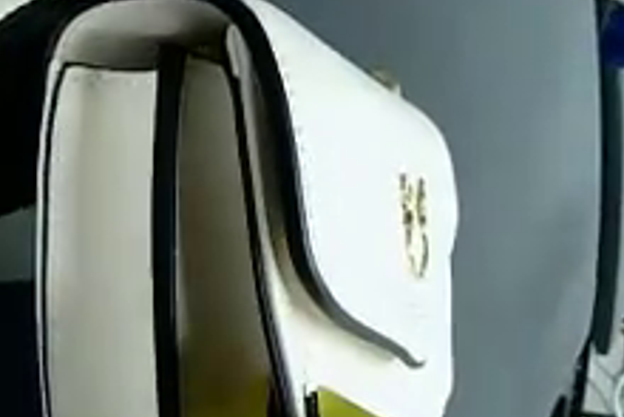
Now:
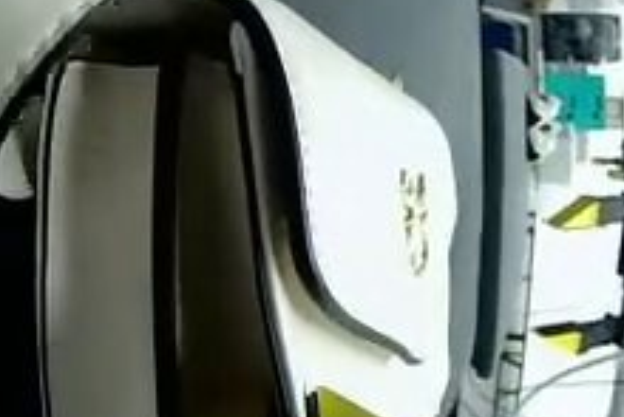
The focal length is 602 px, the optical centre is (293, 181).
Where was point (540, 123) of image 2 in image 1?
out of view
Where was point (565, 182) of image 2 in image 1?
out of view
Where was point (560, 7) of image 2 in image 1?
out of view
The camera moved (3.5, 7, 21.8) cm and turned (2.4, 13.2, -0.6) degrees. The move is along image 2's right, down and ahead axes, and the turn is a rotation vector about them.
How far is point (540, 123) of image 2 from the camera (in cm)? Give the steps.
In image 1: out of view, so can't triangulate
Depth by eye: about 206.8 cm
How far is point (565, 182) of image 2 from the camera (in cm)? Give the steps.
In image 1: out of view, so can't triangulate
Depth by eye: about 456.2 cm
